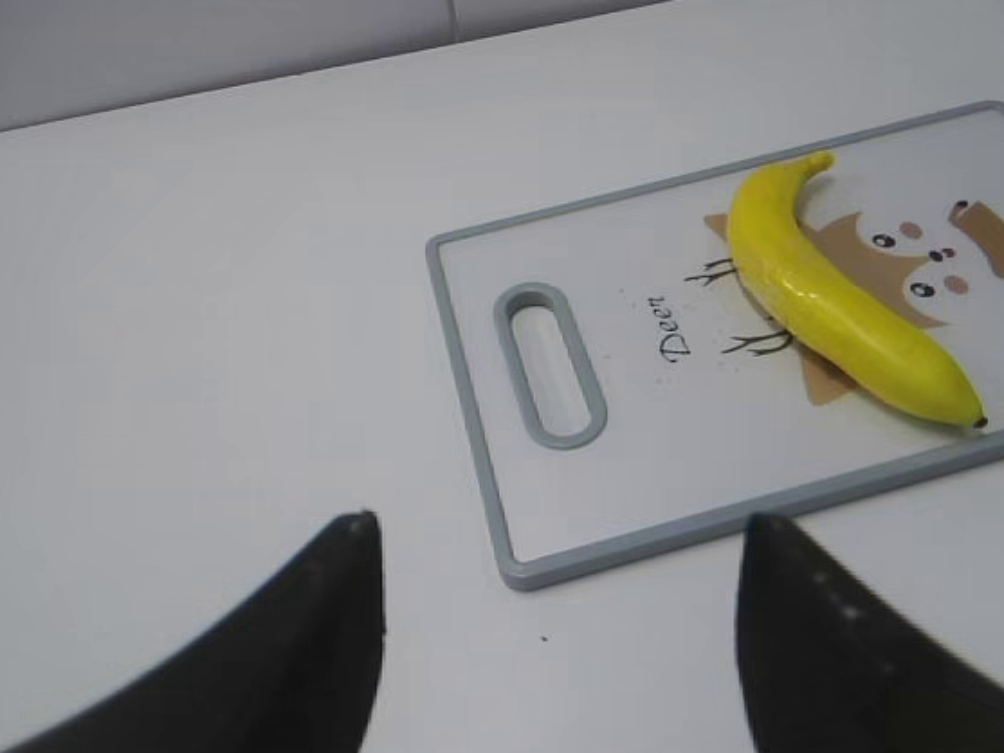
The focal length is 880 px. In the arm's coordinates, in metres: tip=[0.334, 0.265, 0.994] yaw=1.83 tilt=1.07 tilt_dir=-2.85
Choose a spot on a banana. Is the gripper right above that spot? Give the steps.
Banana: pixel (833, 317)
Where the gripper would land: below the picture
Error right in the picture ≈ 0.118 m
Error up in the picture ≈ 0.224 m
Picture right, in the arm's axes = (cos(yaw), sin(yaw)) = (cos(1.83), sin(1.83)) = (-0.256, 0.967)
Picture up, in the arm's axes = (-sin(yaw), cos(yaw)) = (-0.967, -0.256)
Move = error right · picture right + error up · picture up = 0.118 · (-0.256, 0.967) + 0.224 · (-0.967, -0.256) = (-0.247, 0.057) m
New position = tip + move = (0.334, 0.265) + (-0.247, 0.057) = (0.087, 0.322) m
Length of the move = √((-0.247)² + 0.057²) = 0.253 m
Lined up (within 0.02 m)? 0.253 ≥ 0.02, so no
